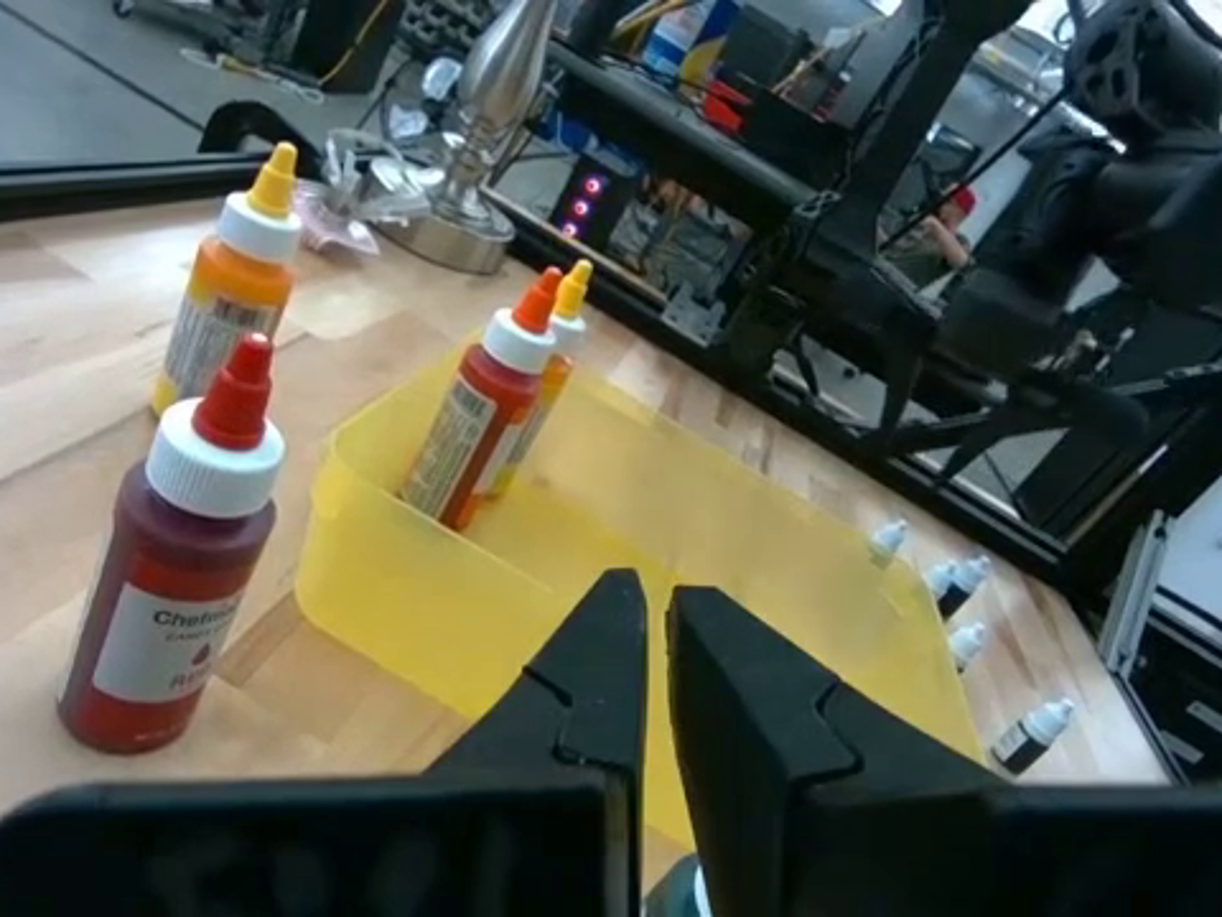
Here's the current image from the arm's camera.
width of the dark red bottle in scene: 0.03 m.
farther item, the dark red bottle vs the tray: The tray.
